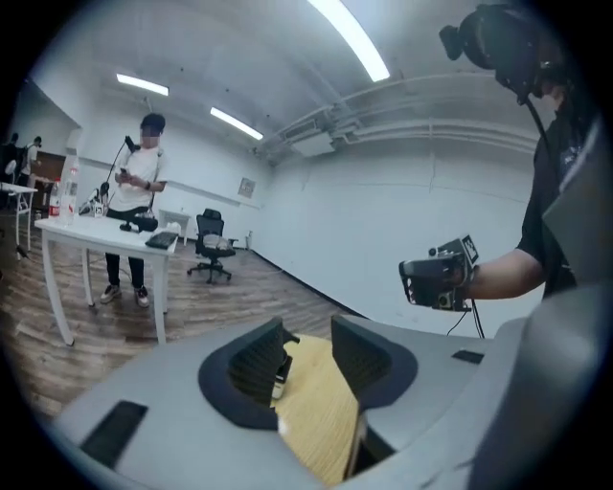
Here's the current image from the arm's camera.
For the log: distance between the spot at (x=296, y=304) and the spot at (x=369, y=304)? Answer in centimetres. Roughly is fine. Say it as you would aloud.
one hundred sixteen centimetres
What's the camera's distance to the spot at (x=296, y=304)? Answer in centimetres. Roughly is fine. Say it as you would aloud.
two hundred fourteen centimetres
Range to the spot at (x=345, y=229)? Answer in centimetres. Roughly is fine. Say it as you would aloud.
two hundred sixty-one centimetres
How far does the spot at (x=284, y=254) lie from the point of view of this shot? Answer in centimetres. Roughly is fine. Say it as you would aloud.
three hundred sixty-one centimetres
State how much farther from the camera the spot at (x=297, y=135) is than the spot at (x=369, y=304). Answer in centimetres. Roughly is fine. Say it as you would aloud.
fifty-four centimetres
From the camera's point of view, is the spot at (x=393, y=310) more than 300 centimetres away? Yes or no?
no
What distance separates the spot at (x=258, y=154) from the camera? Answer in centimetres. Roughly is fine. Say it as you would aloud.
four hundred twenty-three centimetres
The spot at (x=393, y=310) to the spot at (x=297, y=135), how far? Answer in centimetres. Roughly is fine. Say it as you would aloud.
three hundred sixty-seven centimetres
